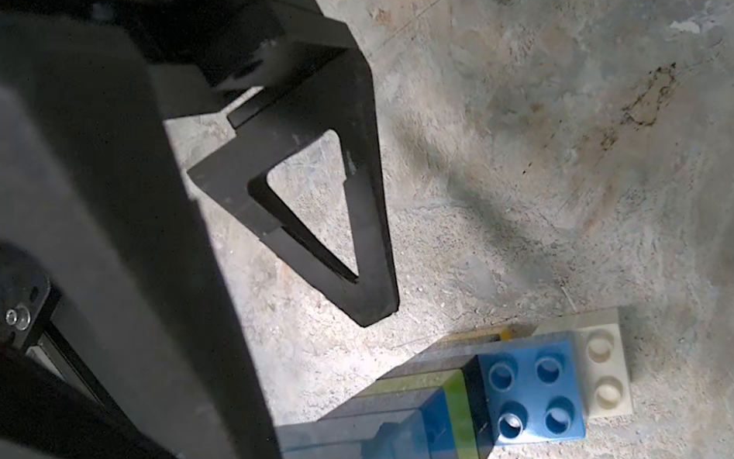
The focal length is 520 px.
**Question:** between the spot at pixel (432,406) and the spot at pixel (561,237) which is further from camera
Use a full sentence.
**Answer:** Comparing how far the spot at pixel (432,406) and the spot at pixel (561,237) are from the camera, the farther is the spot at pixel (561,237).

**Question:** What depth would a depth sensor at the camera report for the spot at pixel (477,281) (cm)? Use a full sentence.
**Answer:** Seen from the camera, the spot at pixel (477,281) lies at a depth of 23.7 cm.

**Question:** Give the depth of the spot at pixel (676,408) relative to the camera. (Unit: cm) Use a full sentence.
**Answer:** In camera coordinates, the spot at pixel (676,408) has a depth of 19.7 cm.

